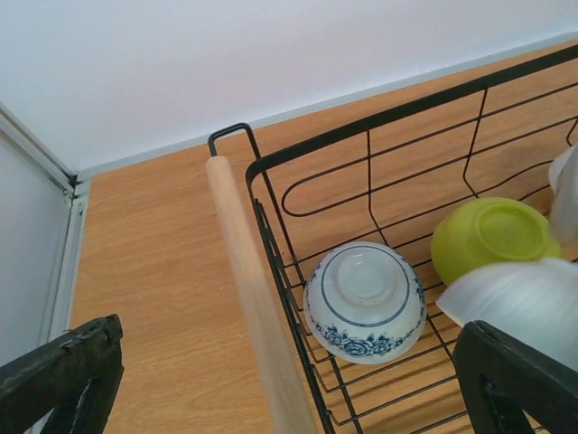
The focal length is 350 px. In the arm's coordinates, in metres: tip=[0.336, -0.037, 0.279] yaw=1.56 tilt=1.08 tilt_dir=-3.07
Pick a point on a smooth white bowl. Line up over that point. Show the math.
Smooth white bowl: at (526, 298)
Spot straight below the gripper: (322, 404)
Gap right in the picture ≈ 0.112 m
Gap up in the picture ≈ 0.046 m
Picture right, in the arm's axes = (cos(yaw), sin(yaw)) = (cos(1.56), sin(1.56)) = (0.011, 1.000)
Picture up, in the arm's axes = (-sin(yaw), cos(yaw)) = (-1.000, 0.011)
Move = gap right × picture right + gap up × picture up = 0.112 × (0.011, 1.000) + 0.046 × (-1.000, 0.011) = (-0.045, 0.113) m
New position = tip + move = (0.336, -0.037) + (-0.045, 0.113) = (0.291, 0.076) m
Length of the move = √((-0.045)² + 0.113²) = 0.122 m
Lined up before the move (within 0.02 m)? 0.122 ≥ 0.02, so no
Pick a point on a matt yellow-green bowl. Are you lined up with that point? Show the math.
Matt yellow-green bowl: at (490, 230)
Spot straight below the gripper: (322, 404)
Gap right in the picture ≈ 0.150 m
Gap up in the picture ≈ 0.147 m
Picture right, in the arm's axes = (cos(yaw), sin(yaw)) = (cos(1.56), sin(1.56)) = (0.011, 1.000)
Picture up, in the arm's axes = (-sin(yaw), cos(yaw)) = (-1.000, 0.011)
Move = gap right × picture right + gap up × picture up = 0.150 × (0.011, 1.000) + 0.147 × (-1.000, 0.011) = (-0.145, 0.152) m
New position = tip + move = (0.336, -0.037) + (-0.145, 0.152) = (0.191, 0.115) m
Length of the move = √((-0.145)² + 0.152²) = 0.210 m
Lined up (within 0.02 m)? 0.210 ≥ 0.02, so no
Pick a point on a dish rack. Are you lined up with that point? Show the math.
Dish rack: at (404, 165)
Spot straight below the gripper: (322, 404)
Gap right in the picture ≈ 0.108 m
Gap up in the picture ≈ 0.296 m
Picture right, in the arm's axes = (cos(yaw), sin(yaw)) = (cos(1.56), sin(1.56)) = (0.011, 1.000)
Picture up, in the arm's axes = (-sin(yaw), cos(yaw)) = (-1.000, 0.011)
Move = gap right × picture right + gap up × picture up = 0.108 × (0.011, 1.000) + 0.296 × (-1.000, 0.011) = (-0.295, 0.111) m
New position = tip + move = (0.336, -0.037) + (-0.295, 0.111) = (0.041, 0.074) m
Length of the move = √((-0.295)² + 0.111²) = 0.315 m
Lined up (within 0.02 m)? 0.315 ≥ 0.02, so no
